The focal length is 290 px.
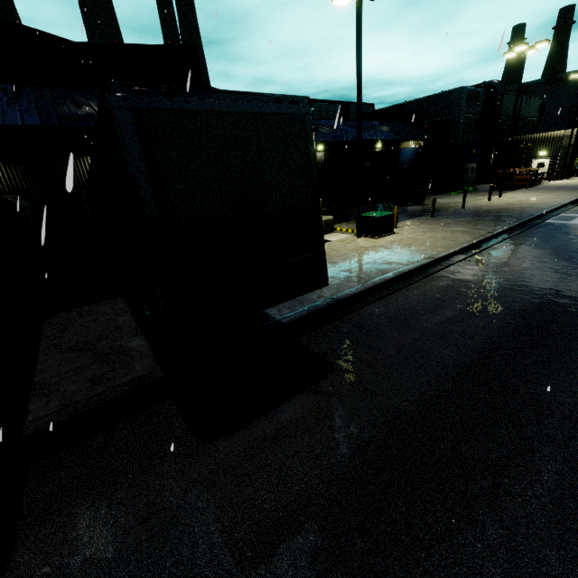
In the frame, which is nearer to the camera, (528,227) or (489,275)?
(489,275)

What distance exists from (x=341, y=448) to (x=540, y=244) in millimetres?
13096

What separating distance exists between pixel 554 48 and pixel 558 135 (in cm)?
4770

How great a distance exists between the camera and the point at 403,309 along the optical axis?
25.4 feet

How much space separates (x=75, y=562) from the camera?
3092 millimetres

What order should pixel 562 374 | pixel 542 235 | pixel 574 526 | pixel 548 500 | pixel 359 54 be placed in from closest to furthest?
1. pixel 574 526
2. pixel 548 500
3. pixel 562 374
4. pixel 359 54
5. pixel 542 235

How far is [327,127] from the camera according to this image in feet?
89.0

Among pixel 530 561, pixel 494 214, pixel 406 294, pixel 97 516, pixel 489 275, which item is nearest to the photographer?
pixel 530 561

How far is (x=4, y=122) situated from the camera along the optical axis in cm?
894

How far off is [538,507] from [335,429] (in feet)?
7.82

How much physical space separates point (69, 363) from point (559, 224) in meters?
20.9

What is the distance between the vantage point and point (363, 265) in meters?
10.6

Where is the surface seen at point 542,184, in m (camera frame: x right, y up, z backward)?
(25.60, 10.54, -29.20)

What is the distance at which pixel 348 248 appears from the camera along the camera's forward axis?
12.9 meters

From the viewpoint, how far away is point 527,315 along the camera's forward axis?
6.88 metres

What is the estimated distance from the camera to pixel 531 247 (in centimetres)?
1159

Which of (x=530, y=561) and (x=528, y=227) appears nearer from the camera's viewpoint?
(x=530, y=561)

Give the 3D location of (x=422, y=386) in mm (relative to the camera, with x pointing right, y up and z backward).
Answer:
(2326, -1695, -5047)

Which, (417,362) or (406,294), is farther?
(406,294)

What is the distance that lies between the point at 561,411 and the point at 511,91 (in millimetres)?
81916

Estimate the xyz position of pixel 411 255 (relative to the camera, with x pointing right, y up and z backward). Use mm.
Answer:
(4757, 1317, -11234)

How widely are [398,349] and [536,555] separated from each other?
3556 millimetres

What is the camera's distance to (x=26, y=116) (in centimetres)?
965
